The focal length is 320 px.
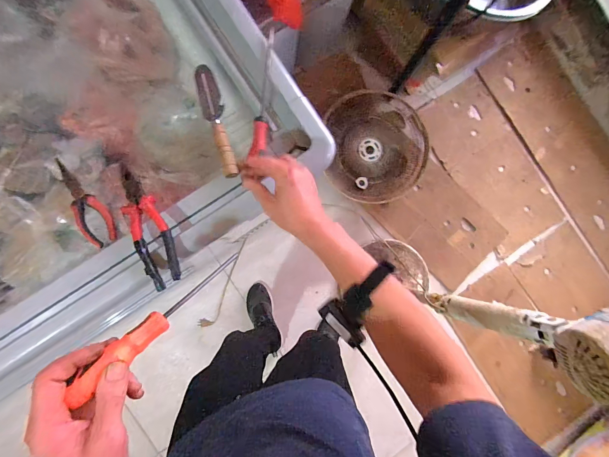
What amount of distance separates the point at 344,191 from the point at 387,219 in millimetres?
210

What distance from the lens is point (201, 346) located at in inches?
48.99

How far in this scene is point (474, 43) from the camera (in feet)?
3.956

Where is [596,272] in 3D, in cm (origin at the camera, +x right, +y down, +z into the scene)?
(115.9, 17.3, 128.9)

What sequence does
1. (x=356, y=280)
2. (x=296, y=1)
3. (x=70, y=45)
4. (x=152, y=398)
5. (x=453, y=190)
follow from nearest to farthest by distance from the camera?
(x=356, y=280) < (x=70, y=45) < (x=296, y=1) < (x=152, y=398) < (x=453, y=190)

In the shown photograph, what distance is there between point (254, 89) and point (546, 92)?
4.749 ft

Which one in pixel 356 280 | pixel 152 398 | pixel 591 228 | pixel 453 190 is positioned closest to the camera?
pixel 356 280

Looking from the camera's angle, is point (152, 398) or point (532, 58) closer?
point (152, 398)

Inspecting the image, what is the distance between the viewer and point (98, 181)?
0.661m

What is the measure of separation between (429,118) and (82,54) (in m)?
1.251

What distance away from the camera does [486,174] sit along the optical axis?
4.630ft

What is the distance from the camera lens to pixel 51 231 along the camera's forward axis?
61.7 centimetres

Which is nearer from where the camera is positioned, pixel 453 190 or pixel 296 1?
pixel 296 1

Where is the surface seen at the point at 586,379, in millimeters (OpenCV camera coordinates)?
(391, 209, 449)

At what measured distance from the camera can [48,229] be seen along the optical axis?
61.6 centimetres

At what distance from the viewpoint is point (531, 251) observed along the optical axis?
4.580 feet

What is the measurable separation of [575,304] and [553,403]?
1.451 ft

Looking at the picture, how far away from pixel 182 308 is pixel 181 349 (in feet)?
0.505

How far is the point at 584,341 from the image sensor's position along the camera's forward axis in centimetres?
44.5

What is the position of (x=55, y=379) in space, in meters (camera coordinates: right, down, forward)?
(-0.216, 0.131, 0.282)

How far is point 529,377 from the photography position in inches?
55.41

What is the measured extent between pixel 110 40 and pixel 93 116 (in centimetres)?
14.8

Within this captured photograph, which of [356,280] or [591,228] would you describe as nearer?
[356,280]
